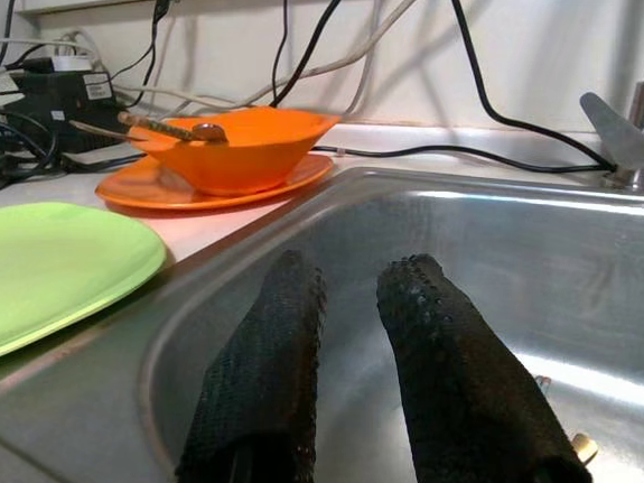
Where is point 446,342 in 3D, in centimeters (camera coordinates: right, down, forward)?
(1.9, 1.6, 7.0)

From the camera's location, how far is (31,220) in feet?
1.15

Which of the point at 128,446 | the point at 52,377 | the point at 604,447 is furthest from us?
the point at 604,447

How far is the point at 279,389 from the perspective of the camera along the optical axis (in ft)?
0.20

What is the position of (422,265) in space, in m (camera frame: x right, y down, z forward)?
(0.020, 0.005, 0.090)

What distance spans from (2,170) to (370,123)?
42.9cm

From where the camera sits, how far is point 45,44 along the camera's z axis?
727 mm

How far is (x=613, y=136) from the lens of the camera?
0.35m

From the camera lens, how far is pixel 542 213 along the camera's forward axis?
382 millimetres

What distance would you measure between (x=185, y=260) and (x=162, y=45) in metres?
0.51

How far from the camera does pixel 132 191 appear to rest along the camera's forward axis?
438mm

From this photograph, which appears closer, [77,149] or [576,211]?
[576,211]

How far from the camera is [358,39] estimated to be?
51.4 centimetres

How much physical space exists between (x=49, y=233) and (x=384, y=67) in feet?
1.26

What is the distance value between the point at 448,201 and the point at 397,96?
0.18 m

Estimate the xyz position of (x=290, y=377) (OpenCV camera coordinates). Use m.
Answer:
(-0.004, 0.019, 0.064)

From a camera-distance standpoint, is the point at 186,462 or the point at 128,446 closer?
the point at 186,462

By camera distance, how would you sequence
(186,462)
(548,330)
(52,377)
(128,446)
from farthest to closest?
(548,330) > (52,377) > (128,446) > (186,462)

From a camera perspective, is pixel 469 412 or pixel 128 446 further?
pixel 128 446

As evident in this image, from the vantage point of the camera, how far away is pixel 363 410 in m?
0.40

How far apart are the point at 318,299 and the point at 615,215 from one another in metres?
0.36

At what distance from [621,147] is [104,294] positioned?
385 millimetres

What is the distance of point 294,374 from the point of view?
0.211 ft
